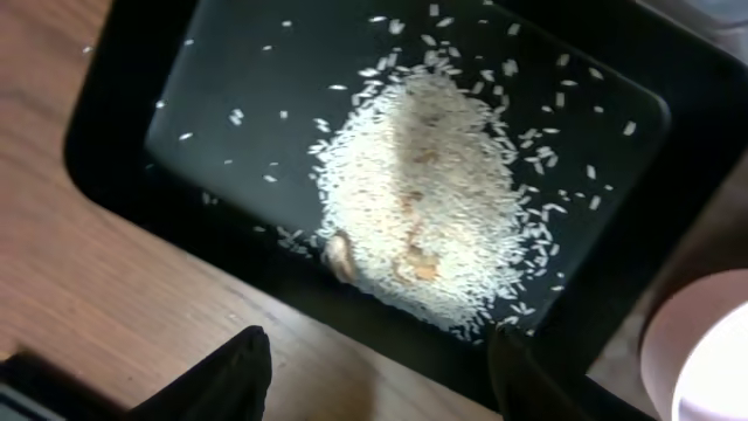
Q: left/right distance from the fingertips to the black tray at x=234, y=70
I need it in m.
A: Roughly 0.08 m left.
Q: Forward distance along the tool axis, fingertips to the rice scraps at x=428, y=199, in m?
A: 0.12 m more.
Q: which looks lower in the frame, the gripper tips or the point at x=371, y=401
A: The point at x=371, y=401 is lower in the frame.
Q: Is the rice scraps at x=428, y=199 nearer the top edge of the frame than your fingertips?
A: Yep.
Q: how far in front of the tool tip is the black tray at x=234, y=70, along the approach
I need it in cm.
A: Around 15 cm to go.
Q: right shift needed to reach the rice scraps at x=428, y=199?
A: Yep.
